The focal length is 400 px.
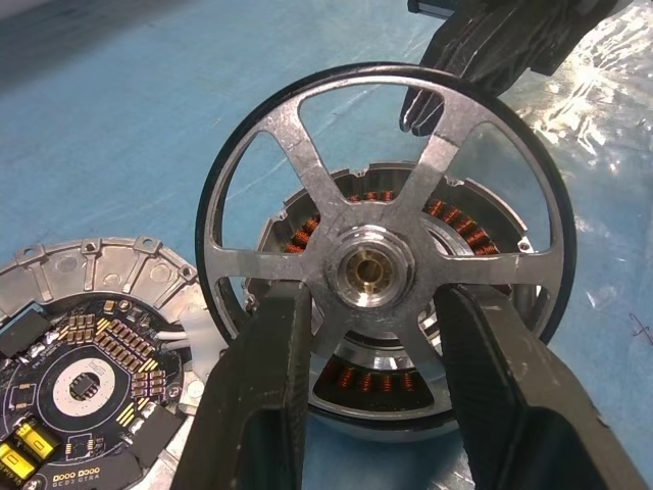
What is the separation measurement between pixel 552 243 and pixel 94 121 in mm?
291

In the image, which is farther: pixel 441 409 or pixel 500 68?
pixel 500 68

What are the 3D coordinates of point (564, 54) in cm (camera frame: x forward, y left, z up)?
(15.9, -9.6, 8.0)

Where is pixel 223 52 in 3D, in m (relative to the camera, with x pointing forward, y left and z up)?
(0.323, 0.085, 0.162)

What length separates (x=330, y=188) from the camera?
8.8 cm

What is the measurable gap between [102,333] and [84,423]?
25 millimetres

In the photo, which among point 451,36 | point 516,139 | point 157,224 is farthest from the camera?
point 157,224

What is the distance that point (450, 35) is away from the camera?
5.57 inches

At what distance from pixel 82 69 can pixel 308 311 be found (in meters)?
0.351

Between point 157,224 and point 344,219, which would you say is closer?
point 344,219

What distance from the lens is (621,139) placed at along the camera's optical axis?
213 mm

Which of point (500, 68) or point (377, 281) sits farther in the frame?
point (500, 68)

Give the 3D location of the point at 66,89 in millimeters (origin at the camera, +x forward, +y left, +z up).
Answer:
(303, 203, 125)

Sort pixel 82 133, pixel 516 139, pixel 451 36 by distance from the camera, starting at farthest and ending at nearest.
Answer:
pixel 82 133 > pixel 451 36 > pixel 516 139

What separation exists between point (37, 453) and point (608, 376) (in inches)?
6.81

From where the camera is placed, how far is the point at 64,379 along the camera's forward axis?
110 millimetres

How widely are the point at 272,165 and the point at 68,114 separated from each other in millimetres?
172

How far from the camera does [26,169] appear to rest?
24.0 cm

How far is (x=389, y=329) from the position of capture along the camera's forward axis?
88 mm

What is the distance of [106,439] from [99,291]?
0.042 meters

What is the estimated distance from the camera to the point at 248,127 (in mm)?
88

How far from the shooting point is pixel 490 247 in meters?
0.130

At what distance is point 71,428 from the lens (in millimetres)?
105
